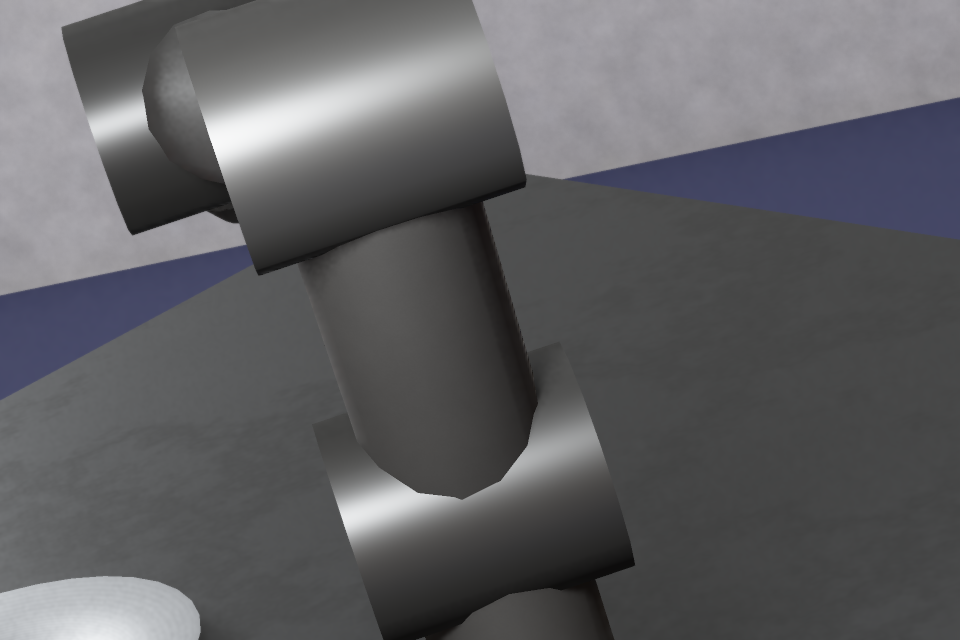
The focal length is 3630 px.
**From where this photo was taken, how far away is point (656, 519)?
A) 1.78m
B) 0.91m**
A

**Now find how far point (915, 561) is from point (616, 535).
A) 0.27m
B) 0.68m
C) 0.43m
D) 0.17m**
A

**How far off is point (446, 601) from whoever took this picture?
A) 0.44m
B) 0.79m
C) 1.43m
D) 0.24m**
C

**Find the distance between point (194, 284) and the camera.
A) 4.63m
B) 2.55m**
A

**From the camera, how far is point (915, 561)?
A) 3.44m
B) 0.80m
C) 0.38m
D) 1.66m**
D

